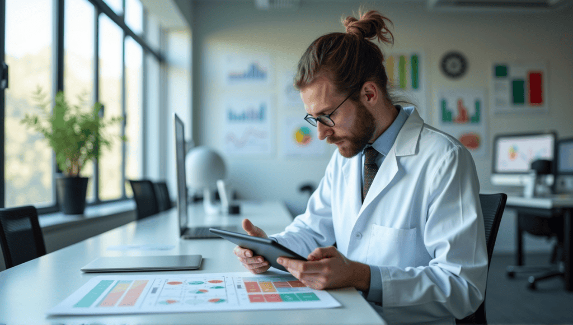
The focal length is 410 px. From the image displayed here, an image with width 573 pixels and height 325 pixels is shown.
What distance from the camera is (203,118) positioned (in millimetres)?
4531

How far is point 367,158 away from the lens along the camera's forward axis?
128 cm

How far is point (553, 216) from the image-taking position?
3465 mm

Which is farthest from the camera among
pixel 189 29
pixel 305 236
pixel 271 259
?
pixel 189 29

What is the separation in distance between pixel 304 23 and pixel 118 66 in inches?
82.6

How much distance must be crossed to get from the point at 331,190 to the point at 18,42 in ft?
6.02

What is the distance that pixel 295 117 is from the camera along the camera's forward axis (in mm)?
4527

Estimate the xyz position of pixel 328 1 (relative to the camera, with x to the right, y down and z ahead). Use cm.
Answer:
(47, -180, 455)

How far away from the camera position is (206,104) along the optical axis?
14.9 ft

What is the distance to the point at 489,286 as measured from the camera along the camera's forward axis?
11.2ft

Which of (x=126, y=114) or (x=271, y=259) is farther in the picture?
(x=126, y=114)

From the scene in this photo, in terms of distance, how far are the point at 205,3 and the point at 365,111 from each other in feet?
12.6

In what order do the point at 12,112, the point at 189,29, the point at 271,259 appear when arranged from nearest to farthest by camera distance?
the point at 271,259
the point at 12,112
the point at 189,29

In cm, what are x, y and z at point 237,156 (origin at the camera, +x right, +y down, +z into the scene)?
(-55, -7, 455)

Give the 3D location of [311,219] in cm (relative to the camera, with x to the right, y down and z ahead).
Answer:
(9, 20, 141)

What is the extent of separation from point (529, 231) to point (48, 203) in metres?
3.87

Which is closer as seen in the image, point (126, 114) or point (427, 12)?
point (126, 114)

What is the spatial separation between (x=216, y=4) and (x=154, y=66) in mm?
992

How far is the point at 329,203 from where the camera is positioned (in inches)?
56.4

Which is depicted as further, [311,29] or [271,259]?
[311,29]

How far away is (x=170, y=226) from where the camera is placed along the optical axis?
204 cm

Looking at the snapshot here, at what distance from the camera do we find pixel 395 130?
1.24m

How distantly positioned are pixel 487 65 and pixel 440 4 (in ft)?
3.17
